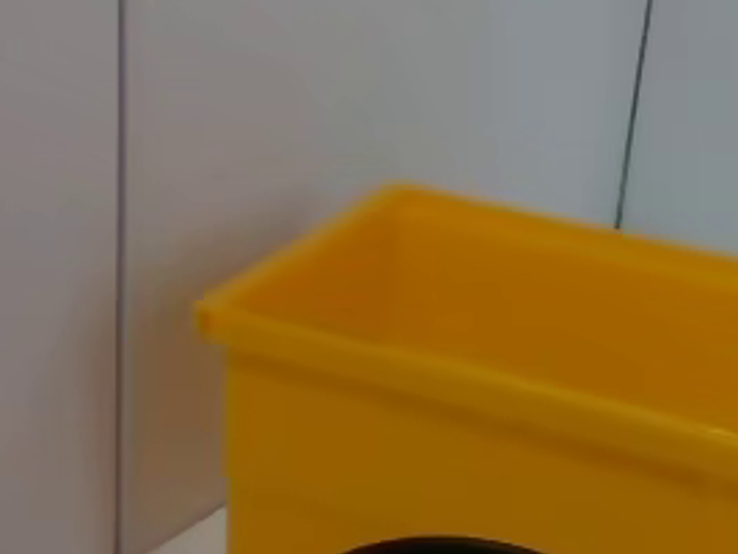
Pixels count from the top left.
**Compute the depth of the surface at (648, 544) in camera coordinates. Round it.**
45 centimetres

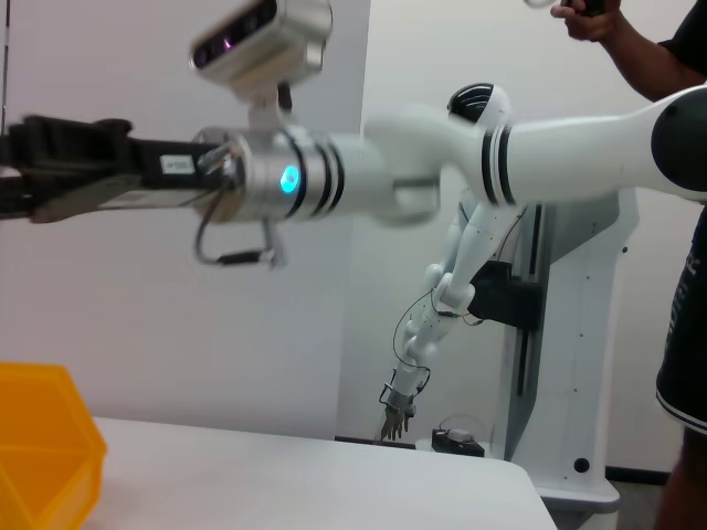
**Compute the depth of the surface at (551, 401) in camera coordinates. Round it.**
190 centimetres

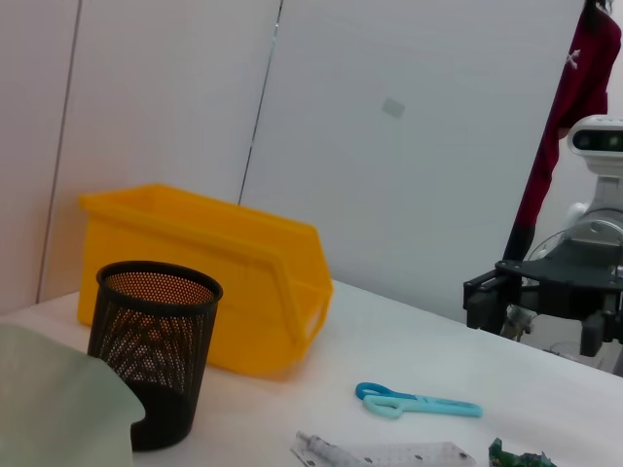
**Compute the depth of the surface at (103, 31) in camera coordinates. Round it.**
54 centimetres

